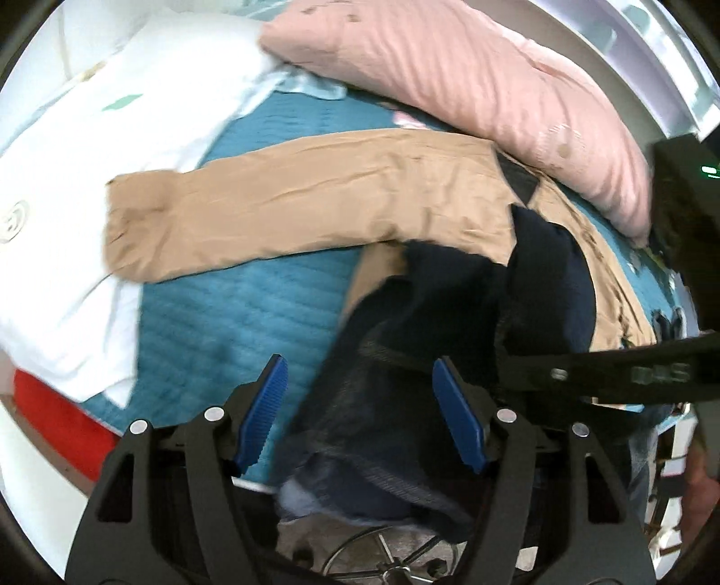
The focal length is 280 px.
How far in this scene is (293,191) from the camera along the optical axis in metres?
0.282

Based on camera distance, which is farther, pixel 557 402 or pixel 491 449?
pixel 557 402

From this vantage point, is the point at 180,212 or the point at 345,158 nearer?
the point at 180,212

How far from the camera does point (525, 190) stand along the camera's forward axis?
406mm

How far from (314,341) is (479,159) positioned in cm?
39.1

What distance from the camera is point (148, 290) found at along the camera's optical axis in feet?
0.709

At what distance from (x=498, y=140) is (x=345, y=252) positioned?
0.377m

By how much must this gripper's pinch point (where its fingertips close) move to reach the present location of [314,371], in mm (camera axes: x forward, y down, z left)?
(95, 30, 39)

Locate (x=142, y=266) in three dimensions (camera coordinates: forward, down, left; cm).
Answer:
(21.2, -2.8, 21.6)

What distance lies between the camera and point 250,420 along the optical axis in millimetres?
74

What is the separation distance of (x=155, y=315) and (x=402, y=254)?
0.251 m

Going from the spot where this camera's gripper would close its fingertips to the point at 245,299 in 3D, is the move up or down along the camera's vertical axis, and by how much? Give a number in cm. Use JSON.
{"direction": "up", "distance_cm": 3.0}

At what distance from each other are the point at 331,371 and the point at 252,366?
68mm

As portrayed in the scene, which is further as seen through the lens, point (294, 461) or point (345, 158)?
point (345, 158)

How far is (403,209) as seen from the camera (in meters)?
0.290

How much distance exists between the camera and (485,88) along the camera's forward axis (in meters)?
0.335

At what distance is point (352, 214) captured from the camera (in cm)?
27.4

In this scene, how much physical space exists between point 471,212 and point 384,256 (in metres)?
0.157

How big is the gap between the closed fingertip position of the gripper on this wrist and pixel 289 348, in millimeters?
117

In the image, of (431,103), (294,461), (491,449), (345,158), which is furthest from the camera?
(431,103)

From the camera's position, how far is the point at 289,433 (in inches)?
7.79

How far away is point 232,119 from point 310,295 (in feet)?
1.074

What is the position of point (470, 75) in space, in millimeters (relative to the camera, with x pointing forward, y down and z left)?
(325, -359, -179)

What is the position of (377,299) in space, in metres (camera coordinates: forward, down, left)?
(0.249, 0.004, -0.015)

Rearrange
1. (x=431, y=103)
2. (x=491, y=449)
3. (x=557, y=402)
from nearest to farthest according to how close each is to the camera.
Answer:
(x=491, y=449) → (x=557, y=402) → (x=431, y=103)

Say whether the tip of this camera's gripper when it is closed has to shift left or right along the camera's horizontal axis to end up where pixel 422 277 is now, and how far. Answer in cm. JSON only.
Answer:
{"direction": "right", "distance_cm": 5.5}

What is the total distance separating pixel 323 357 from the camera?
0.232m
